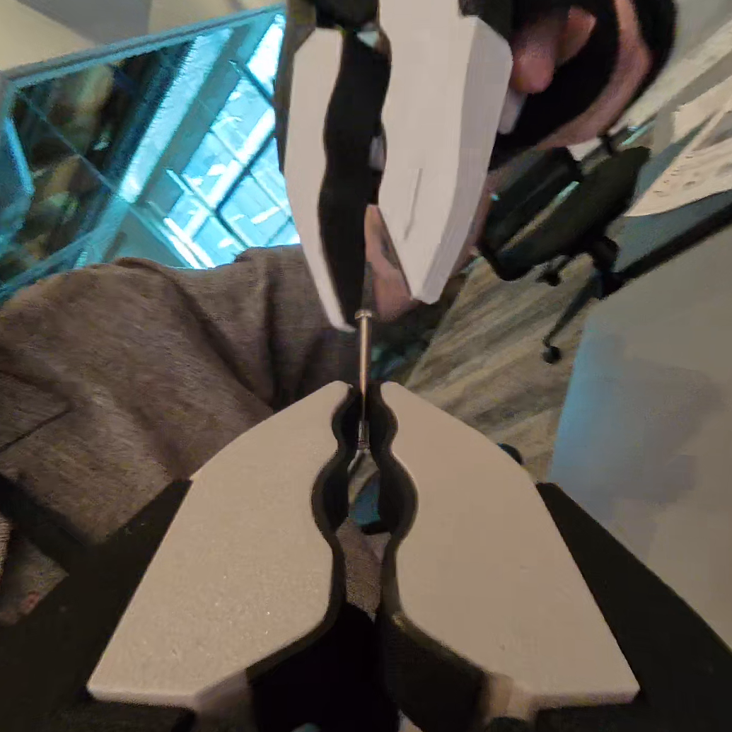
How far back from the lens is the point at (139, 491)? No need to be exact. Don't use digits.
Thirteen inches.
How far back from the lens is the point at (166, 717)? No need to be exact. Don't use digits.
Two inches.
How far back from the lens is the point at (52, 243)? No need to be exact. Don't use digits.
One hundred eighty-eight inches.
